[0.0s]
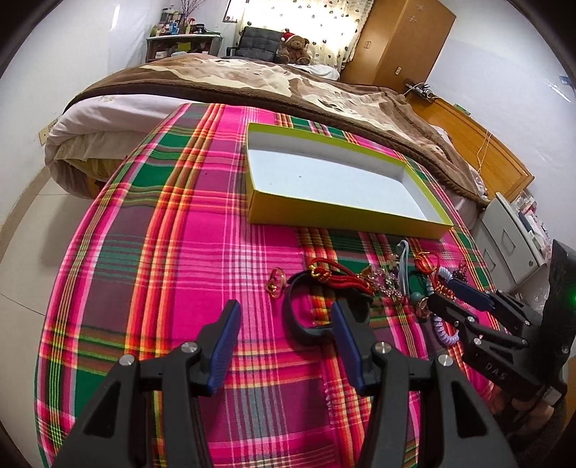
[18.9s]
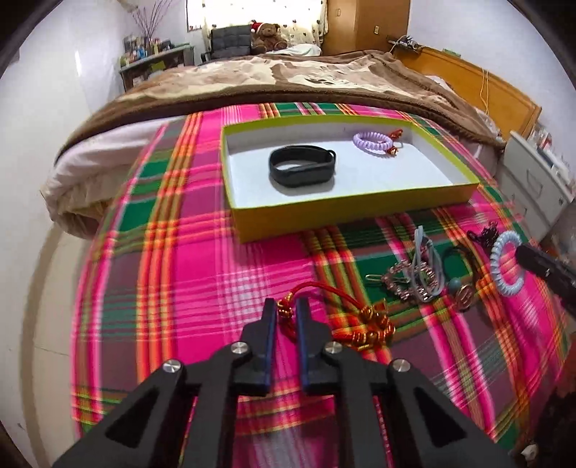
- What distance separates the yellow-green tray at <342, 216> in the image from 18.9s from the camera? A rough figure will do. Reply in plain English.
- The yellow-green tray at <342, 216> in the image from 18.9s sits 0.17 m from the camera.
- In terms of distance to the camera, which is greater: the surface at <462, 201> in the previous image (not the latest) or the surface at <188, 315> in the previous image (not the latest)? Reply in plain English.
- Comparing the surface at <188, 315> in the previous image (not the latest) and the surface at <462, 201> in the previous image (not the latest), the more distant object is the surface at <462, 201> in the previous image (not the latest).
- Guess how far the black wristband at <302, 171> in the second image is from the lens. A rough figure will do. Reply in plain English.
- Measured from the camera, the black wristband at <302, 171> in the second image is 0.18 m away.
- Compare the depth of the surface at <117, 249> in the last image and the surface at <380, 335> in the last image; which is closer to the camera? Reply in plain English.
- Looking at the surface at <117, 249> in the last image and the surface at <380, 335> in the last image, the camera sits closer to the surface at <380, 335> in the last image.
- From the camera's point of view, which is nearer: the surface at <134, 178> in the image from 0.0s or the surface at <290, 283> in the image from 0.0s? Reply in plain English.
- Between the surface at <290, 283> in the image from 0.0s and the surface at <134, 178> in the image from 0.0s, the nearer to the camera turns out to be the surface at <290, 283> in the image from 0.0s.
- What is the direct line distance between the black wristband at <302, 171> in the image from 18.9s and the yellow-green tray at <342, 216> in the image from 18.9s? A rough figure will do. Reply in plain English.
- Between the black wristband at <302, 171> in the image from 18.9s and the yellow-green tray at <342, 216> in the image from 18.9s, the distance is 0.05 m.
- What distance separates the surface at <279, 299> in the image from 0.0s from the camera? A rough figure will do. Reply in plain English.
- Relative to the camera, the surface at <279, 299> in the image from 0.0s sits at a depth of 0.15 m.
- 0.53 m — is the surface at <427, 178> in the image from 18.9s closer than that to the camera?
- yes
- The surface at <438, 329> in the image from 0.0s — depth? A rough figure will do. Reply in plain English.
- The camera depth at the surface at <438, 329> in the image from 0.0s is 0.17 m.
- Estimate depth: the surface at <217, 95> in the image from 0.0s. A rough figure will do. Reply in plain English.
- The distance between the lens and the surface at <217, 95> in the image from 0.0s is 0.45 m.
